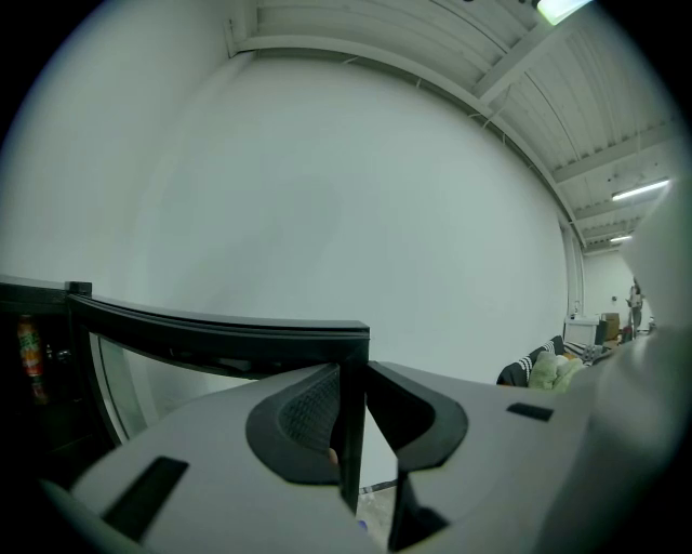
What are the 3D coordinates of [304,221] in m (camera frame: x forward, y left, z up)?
(0.507, 0.147, 0.187)

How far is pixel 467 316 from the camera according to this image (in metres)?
0.63

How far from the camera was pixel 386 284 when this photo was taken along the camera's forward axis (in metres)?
0.55

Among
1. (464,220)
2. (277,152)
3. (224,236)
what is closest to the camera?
(224,236)

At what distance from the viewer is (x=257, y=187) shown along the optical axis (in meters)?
0.48

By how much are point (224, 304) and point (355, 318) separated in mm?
418

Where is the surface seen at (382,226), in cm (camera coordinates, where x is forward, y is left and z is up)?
(56.7, -11.9, 18.6)

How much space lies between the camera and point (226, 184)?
45.2cm

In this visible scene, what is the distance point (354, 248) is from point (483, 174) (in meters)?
1.05

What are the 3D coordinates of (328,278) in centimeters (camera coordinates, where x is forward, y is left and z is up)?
(51.0, 6.7, -0.1)

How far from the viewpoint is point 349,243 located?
0.54 m

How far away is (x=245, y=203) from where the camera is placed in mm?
466

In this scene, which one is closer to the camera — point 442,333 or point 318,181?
point 318,181

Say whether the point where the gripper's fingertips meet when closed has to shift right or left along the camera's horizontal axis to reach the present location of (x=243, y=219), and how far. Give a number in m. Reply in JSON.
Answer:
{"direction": "left", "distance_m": 0.352}

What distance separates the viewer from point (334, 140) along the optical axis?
556 mm

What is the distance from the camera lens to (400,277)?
0.57 m

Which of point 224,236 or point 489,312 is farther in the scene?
point 489,312

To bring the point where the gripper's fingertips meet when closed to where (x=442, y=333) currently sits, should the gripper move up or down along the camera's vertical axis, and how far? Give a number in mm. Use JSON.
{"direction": "down", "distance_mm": 174}

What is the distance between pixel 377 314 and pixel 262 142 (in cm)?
79.6

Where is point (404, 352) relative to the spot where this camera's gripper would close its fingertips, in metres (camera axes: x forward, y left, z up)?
(0.441, -0.196, -0.218)

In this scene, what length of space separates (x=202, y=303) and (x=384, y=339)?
0.61 meters

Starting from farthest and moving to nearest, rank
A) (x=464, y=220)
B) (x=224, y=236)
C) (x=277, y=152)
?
1. (x=464, y=220)
2. (x=277, y=152)
3. (x=224, y=236)

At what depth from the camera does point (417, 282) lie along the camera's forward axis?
0.58m

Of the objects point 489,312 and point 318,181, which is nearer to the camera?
point 318,181

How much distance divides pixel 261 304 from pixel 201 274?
229 mm

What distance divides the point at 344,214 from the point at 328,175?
0.552 ft

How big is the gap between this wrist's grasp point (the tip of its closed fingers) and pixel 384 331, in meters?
0.46
